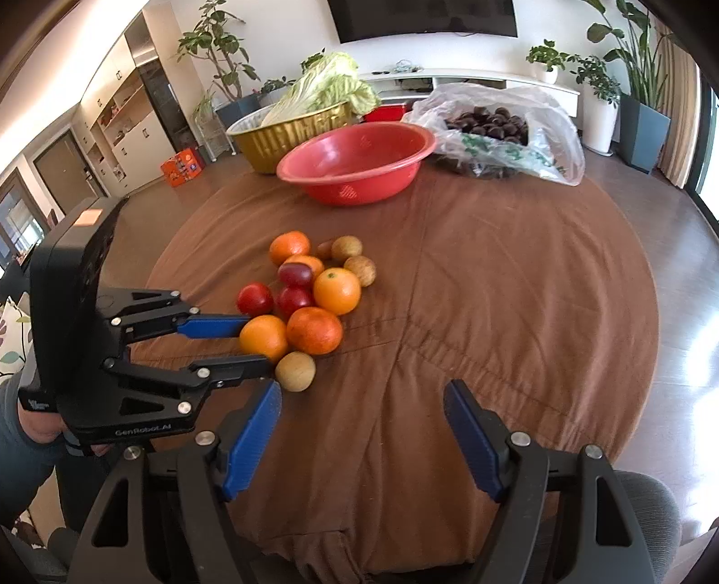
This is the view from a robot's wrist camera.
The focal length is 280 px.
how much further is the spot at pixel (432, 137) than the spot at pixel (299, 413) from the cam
I'd say 115 mm.
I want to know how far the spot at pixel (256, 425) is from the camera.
Roughly 82 mm from the viewpoint.
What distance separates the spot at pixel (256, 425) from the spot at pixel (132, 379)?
Close to 94 mm.
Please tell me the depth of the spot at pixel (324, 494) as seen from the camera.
Approximately 128 mm.
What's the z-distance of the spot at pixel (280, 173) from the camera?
That's 294 mm.
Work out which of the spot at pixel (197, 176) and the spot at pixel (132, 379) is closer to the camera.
Pretty sure it's the spot at pixel (132, 379).
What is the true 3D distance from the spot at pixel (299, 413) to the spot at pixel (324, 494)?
approx 57 mm
